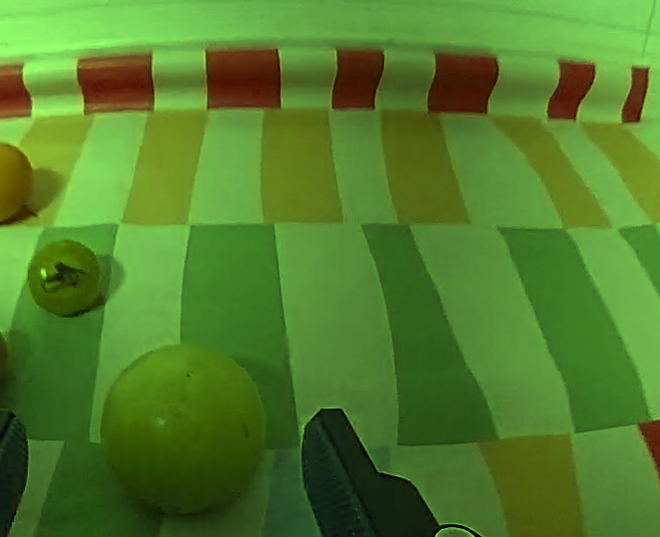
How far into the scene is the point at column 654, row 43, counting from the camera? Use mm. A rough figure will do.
380
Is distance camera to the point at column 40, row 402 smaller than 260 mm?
Yep
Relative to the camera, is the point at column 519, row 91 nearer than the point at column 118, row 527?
Nope
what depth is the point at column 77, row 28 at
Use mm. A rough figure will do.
326
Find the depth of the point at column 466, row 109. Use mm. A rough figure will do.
372
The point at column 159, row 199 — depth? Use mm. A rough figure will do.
284
